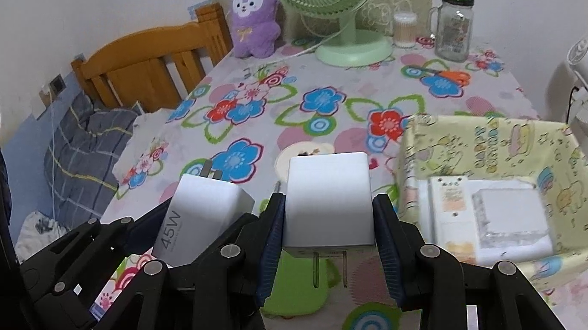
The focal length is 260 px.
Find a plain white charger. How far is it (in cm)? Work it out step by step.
Position in the image: (328, 201)
Edge pixels: (287, 203), (371, 199)
Apparent span = sqrt((371 - 287)^2 + (203 - 199)^2) = 84 px
True span ≈ 3.7 cm
Distance from the camera = focal length * true span / apparent span = 260 * 3.7 / 84 = 11.5 cm
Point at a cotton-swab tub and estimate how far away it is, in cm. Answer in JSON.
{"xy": [405, 30], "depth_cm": 54.5}
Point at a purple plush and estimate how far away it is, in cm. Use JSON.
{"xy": [253, 18], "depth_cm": 55.7}
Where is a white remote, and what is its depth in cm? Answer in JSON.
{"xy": [449, 210], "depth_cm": 23.5}
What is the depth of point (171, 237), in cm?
11.7
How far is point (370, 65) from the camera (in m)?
0.521
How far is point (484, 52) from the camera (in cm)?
53.4
